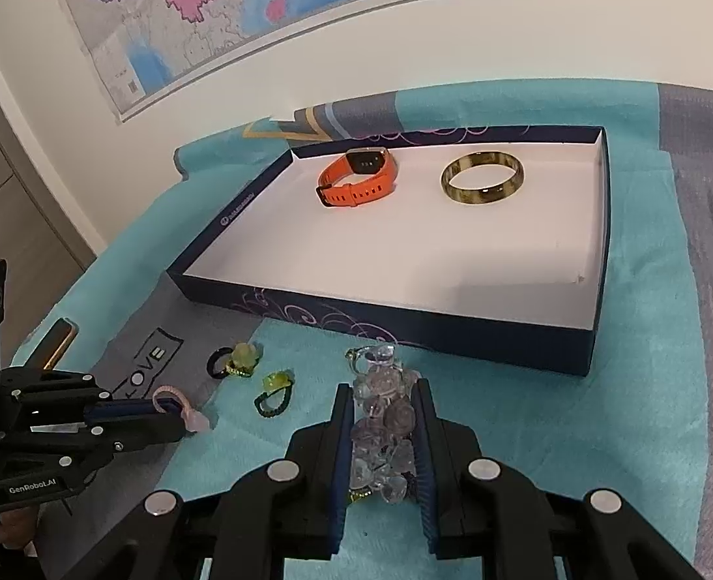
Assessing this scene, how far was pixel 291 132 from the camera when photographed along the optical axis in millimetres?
470

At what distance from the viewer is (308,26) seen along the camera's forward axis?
14.50 inches

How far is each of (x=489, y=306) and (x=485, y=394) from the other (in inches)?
2.04

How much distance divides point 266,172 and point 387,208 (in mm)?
145

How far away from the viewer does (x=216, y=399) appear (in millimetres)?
222

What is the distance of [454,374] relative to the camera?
0.177 metres

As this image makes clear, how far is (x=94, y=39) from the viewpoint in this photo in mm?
525

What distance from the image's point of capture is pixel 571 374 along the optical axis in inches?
6.02

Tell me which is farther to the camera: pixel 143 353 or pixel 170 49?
pixel 170 49

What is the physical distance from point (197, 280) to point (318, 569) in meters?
0.208

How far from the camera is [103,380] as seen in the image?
0.280m

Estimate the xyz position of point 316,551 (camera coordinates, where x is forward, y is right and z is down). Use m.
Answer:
(0.066, -0.009, 0.051)

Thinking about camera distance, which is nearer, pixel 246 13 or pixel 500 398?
pixel 500 398

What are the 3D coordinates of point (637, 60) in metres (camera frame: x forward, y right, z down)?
(0.233, 0.233, -0.196)

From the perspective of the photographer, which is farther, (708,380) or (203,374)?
(203,374)

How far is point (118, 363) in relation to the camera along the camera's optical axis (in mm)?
287

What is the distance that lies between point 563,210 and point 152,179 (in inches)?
32.09

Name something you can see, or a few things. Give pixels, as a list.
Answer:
- clear crystal bracelet [381,433]
